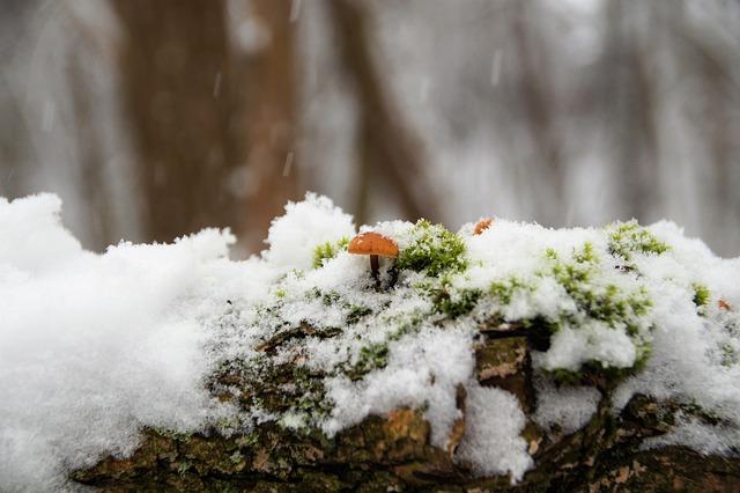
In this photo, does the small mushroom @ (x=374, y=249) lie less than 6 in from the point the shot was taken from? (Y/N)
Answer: N
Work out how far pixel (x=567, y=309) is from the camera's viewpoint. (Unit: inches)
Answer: 9.7 in
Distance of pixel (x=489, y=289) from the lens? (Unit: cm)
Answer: 25.3 cm
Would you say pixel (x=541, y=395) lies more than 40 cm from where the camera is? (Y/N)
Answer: N
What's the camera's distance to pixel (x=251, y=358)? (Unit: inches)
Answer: 10.3 in
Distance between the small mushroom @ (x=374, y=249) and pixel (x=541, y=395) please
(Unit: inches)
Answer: 3.0 in
